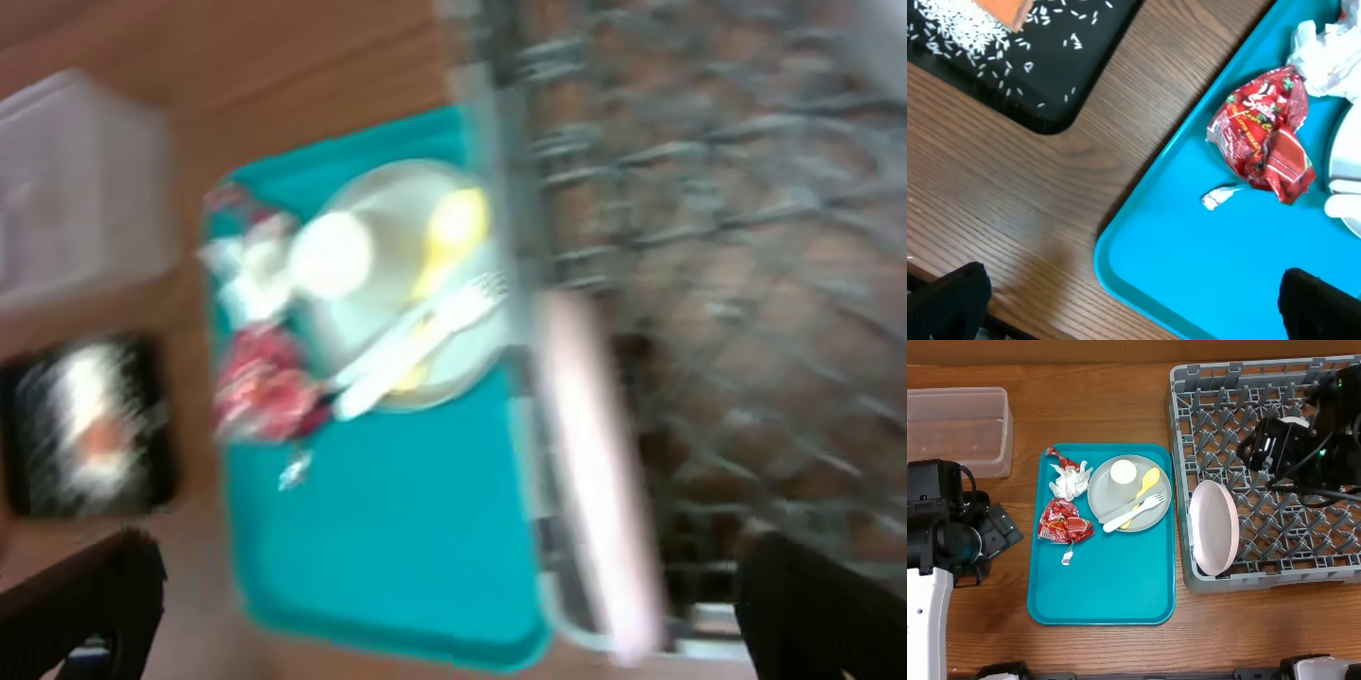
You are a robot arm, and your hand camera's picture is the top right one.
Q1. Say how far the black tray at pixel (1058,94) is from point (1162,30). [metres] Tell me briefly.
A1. A straight line from the black tray at pixel (1058,94) to point (1162,30) would be 0.109m long.

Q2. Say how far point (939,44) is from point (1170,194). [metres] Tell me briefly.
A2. A straight line from point (939,44) to point (1170,194) would be 0.241m long.

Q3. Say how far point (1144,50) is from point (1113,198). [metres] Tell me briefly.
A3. A straight line from point (1144,50) to point (1113,198) would be 0.141m long.

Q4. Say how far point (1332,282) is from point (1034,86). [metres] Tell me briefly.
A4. A straight line from point (1332,282) to point (1034,86) would be 0.375m long.

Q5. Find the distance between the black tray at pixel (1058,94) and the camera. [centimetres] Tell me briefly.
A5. Looking through the camera, the black tray at pixel (1058,94) is about 27.4cm away.

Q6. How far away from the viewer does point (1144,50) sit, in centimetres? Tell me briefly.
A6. Point (1144,50) is at a depth of 27.6cm.

